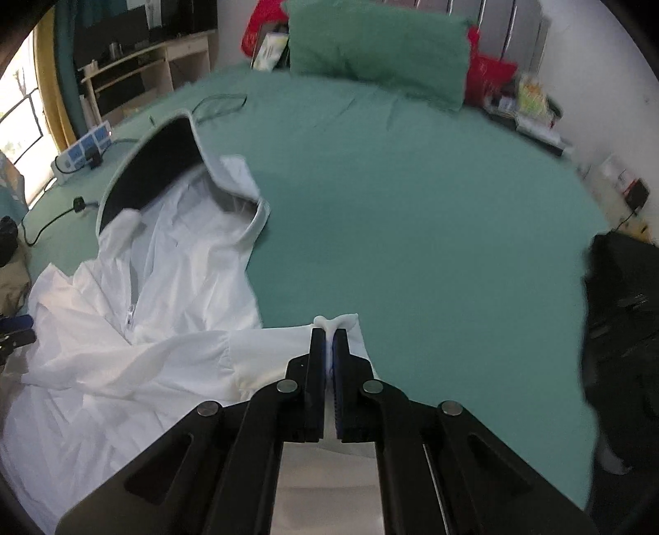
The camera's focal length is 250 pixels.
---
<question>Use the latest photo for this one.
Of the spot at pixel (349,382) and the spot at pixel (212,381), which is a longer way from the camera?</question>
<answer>The spot at pixel (212,381) is more distant.</answer>
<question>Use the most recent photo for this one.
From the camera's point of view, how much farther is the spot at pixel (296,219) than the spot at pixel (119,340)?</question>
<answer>About 104 millimetres further away.</answer>
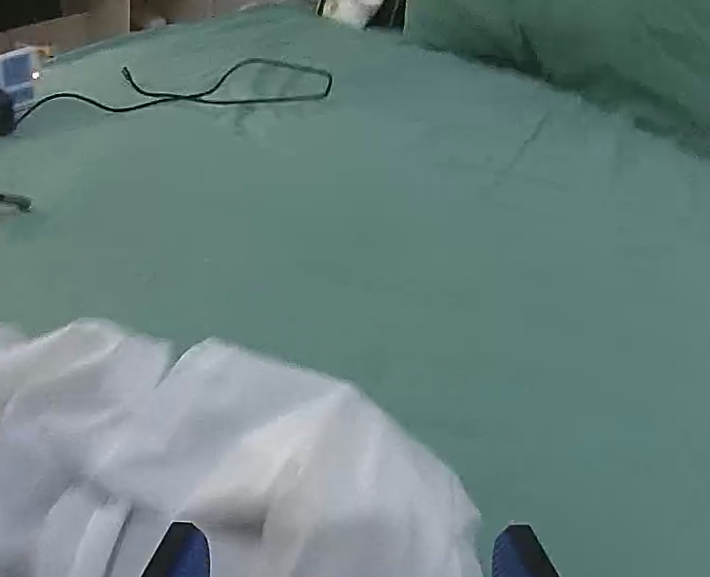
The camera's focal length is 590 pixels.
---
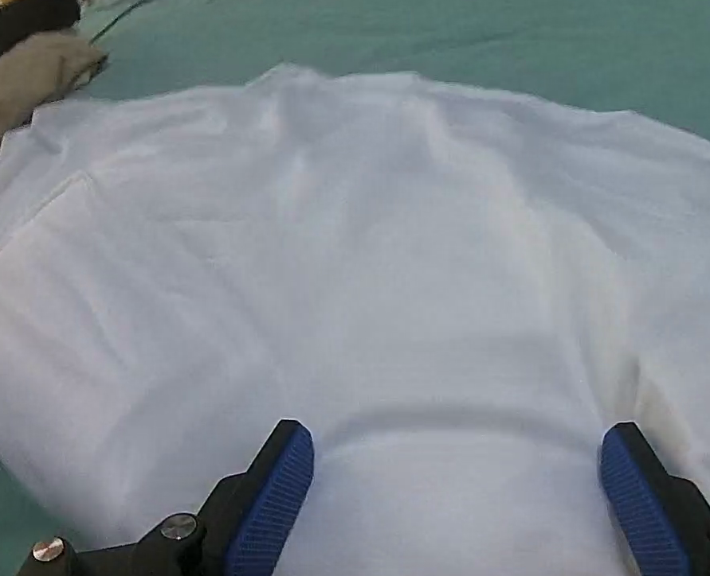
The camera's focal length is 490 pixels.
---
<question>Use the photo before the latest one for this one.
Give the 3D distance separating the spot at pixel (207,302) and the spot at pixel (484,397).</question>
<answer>Around 156 millimetres, point to point.</answer>
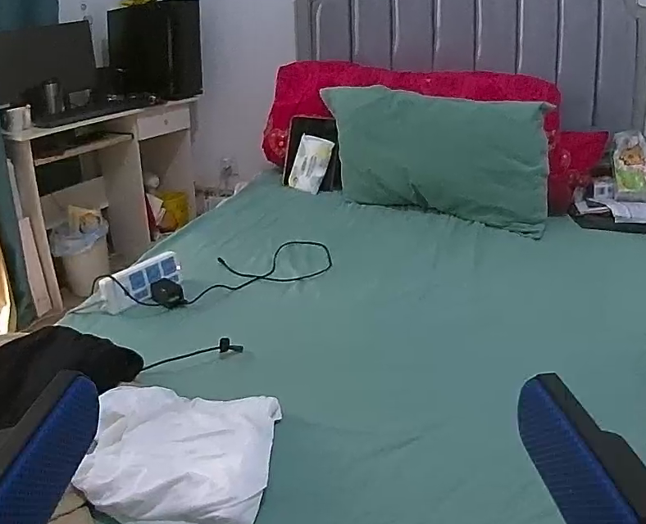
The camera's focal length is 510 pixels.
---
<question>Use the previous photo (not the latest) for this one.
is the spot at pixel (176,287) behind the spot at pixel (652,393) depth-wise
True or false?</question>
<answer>true</answer>
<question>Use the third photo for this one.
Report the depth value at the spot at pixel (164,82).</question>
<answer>Somewhere near 349 millimetres.</answer>
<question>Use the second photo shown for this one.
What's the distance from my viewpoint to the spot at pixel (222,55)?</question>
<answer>It's 775 millimetres away.</answer>
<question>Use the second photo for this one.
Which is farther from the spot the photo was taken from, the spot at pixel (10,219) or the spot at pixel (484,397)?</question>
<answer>the spot at pixel (10,219)</answer>
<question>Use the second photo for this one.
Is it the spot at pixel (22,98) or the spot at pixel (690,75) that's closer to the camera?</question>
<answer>Pretty sure it's the spot at pixel (22,98).</answer>
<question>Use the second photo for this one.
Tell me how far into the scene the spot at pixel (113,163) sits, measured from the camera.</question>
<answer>461 millimetres or so.</answer>
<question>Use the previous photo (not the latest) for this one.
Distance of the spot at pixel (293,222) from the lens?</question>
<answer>Depth: 191 millimetres.</answer>
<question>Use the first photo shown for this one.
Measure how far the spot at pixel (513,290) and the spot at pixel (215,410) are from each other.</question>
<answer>I get 289 millimetres.</answer>
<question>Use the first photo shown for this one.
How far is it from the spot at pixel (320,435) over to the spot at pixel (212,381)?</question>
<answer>Around 110 millimetres.</answer>
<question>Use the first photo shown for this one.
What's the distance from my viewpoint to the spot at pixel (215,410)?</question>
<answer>The depth is 63 millimetres.</answer>
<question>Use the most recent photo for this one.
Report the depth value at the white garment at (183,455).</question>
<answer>The camera is 555 millimetres from the white garment at (183,455).</answer>
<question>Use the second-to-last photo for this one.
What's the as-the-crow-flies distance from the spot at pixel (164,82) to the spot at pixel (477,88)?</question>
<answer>Roughly 246 millimetres in a straight line.</answer>
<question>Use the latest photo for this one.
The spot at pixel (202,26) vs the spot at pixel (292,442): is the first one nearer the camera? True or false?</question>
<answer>false</answer>
